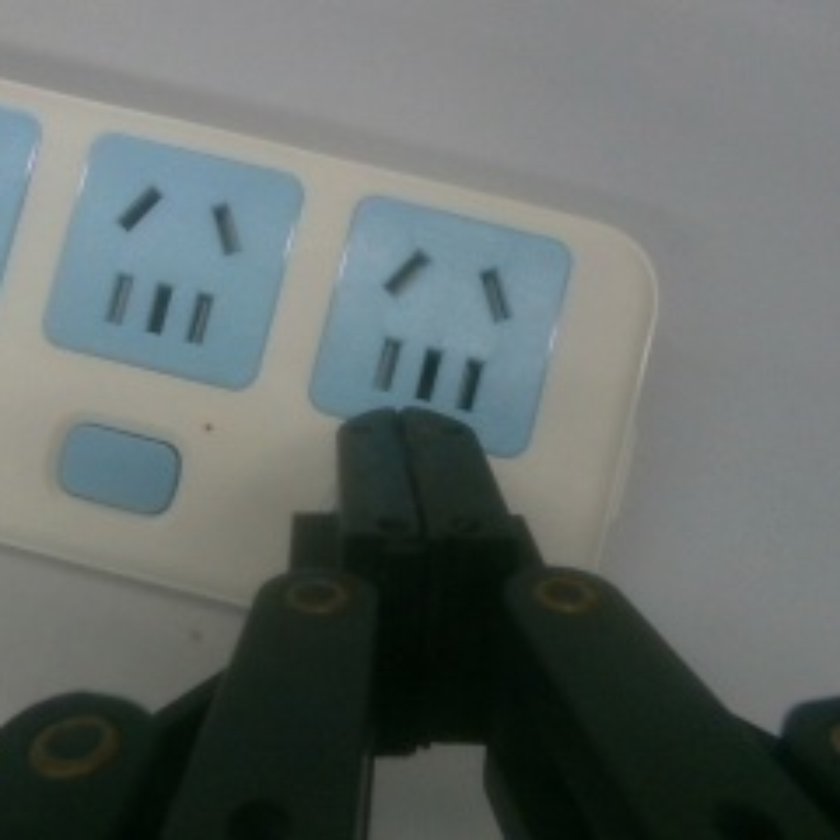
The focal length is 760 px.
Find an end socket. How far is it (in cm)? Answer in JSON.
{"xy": [439, 323], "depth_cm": 11.4}
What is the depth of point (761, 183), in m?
0.145
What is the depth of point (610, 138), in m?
0.146
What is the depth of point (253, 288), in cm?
11.5
